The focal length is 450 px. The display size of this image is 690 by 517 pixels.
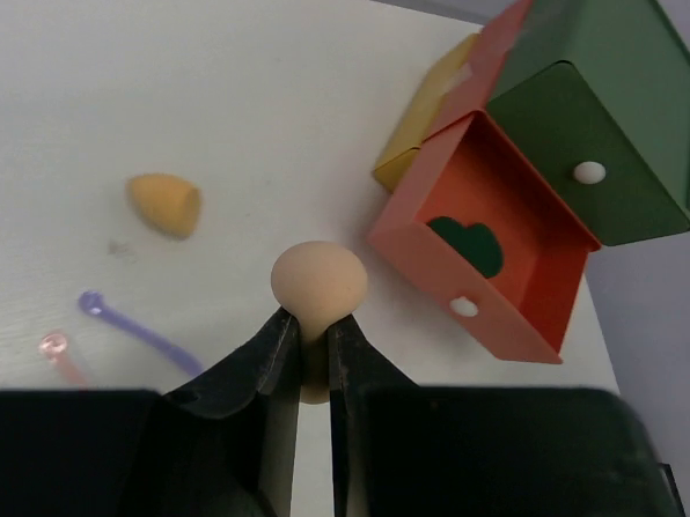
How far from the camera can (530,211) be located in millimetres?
460

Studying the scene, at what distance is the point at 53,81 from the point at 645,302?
0.770 m

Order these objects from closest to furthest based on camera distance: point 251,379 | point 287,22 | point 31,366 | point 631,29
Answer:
point 251,379
point 31,366
point 631,29
point 287,22

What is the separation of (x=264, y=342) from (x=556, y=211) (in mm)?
386

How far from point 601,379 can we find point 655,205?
37.7cm

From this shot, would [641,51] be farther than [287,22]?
No

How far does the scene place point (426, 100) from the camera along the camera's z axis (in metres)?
0.490

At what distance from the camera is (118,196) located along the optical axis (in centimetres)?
33.0

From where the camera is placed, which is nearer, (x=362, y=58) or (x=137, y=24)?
(x=137, y=24)

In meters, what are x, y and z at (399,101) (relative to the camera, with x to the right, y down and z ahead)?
(0.064, -0.184, 0.531)

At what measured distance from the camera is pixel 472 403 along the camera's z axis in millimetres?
33

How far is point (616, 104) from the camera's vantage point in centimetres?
34.4

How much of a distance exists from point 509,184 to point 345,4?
0.281 metres

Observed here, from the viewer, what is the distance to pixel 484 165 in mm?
435

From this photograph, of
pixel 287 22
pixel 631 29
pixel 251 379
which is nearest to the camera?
pixel 251 379

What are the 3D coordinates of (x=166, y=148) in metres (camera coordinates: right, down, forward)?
(-0.144, -0.088, 0.358)

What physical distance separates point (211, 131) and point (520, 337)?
0.311 m

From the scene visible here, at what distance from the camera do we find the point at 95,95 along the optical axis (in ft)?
1.101

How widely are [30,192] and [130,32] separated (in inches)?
6.22

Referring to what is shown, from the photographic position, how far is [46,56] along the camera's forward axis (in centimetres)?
32.2

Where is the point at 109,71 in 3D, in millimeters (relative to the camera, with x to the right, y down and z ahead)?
(-184, -146, 345)

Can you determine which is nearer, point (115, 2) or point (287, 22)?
point (115, 2)

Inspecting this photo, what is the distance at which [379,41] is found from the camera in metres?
0.535
